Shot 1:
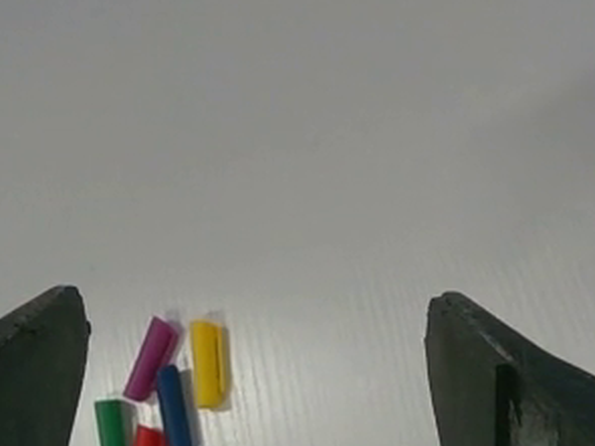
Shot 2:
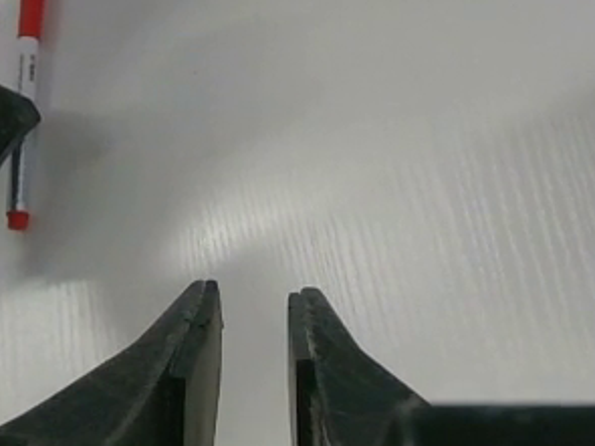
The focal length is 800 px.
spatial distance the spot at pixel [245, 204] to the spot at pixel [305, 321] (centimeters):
22
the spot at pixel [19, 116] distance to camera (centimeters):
37
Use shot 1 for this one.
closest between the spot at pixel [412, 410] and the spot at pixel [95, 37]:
spot at pixel [412, 410]
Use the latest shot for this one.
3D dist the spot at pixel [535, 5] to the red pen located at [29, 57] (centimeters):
25
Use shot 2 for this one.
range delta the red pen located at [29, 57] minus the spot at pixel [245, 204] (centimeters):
6
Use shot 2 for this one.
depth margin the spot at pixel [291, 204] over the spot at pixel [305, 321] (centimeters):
21
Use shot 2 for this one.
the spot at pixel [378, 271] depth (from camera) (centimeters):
31
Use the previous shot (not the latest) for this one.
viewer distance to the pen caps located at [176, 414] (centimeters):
38
